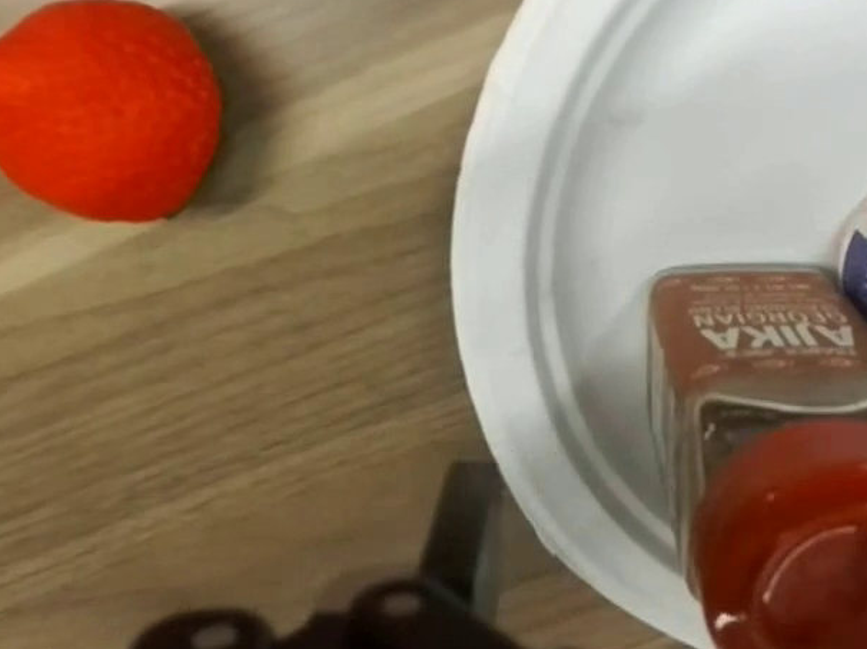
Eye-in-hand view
### Suppose the red-capped bottle at [817, 478] and the orange plushie at [93, 115] swapped positions. From the camera's view, which side of the orange plushie at [93, 115] would the red-capped bottle at [817, 478] sit on, right or left?
Left

### If the column index for the orange plushie at [93, 115] were accidentally copied from the red-capped bottle at [817, 478], would it be too large or too small, with columns numbered left to right?
Too large

